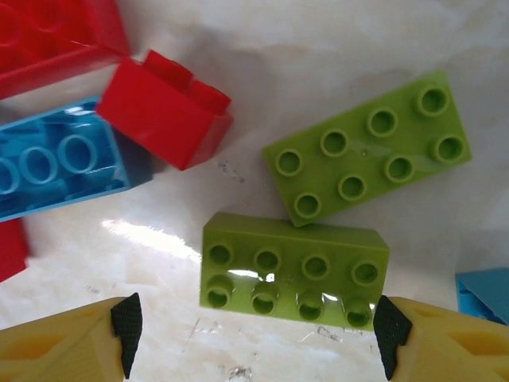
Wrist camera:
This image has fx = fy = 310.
Counting only the direction the gripper points, the lime brick at (293, 271) is ahead of the jaw tips by 0.017 metres.
In the left-right direction, the lime brick at (293, 271) is displaced from the claw by 0.013 metres right.
